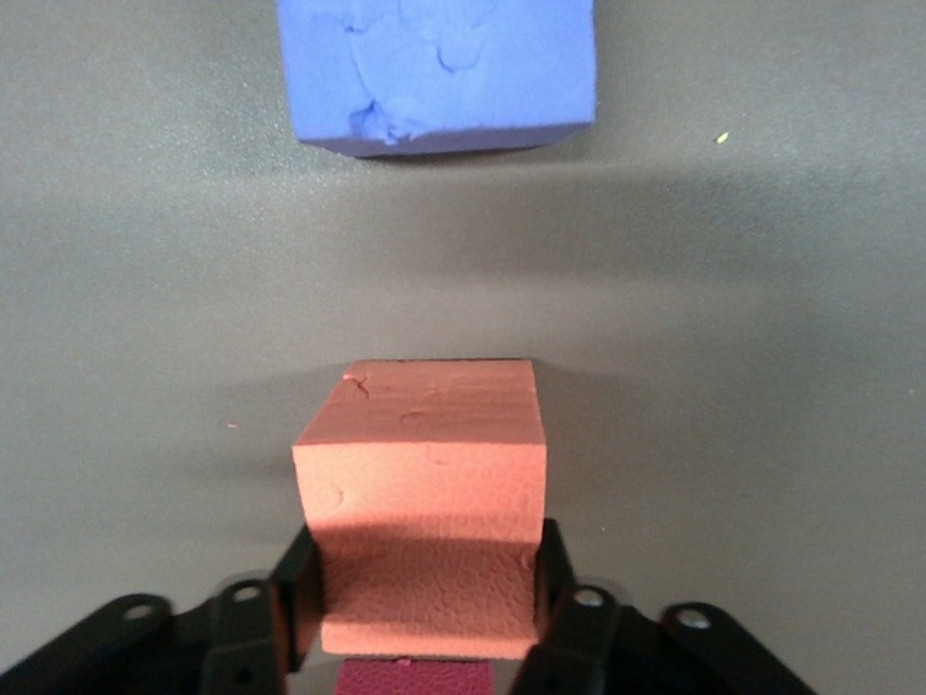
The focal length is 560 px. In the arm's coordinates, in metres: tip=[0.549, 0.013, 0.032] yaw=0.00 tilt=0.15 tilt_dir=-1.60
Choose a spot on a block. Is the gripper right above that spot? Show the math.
Block: at (387, 76)
Going straight down, the gripper lands at: (432, 565)
Offset right in the picture ≈ -0.003 m
Offset up in the picture ≈ 0.127 m
Picture right, in the arm's axes = (cos(yaw), sin(yaw)) = (cos(0.00), sin(0.00)) = (1.000, 0.000)
Picture up, in the arm's axes = (-sin(yaw), cos(yaw)) = (0.000, 1.000)
Move = offset right · picture right + offset up · picture up = -0.003 · (1.000, 0.000) + 0.127 · (0.000, 1.000) = (-0.003, 0.127) m
Target = tip + move = (0.549, 0.013) + (-0.003, 0.127) = (0.546, 0.140) m
Length of the move = √((-0.003)² + 0.127²) = 0.127 m
Lined up (within 0.02 m)? 0.127 ≥ 0.02, so no
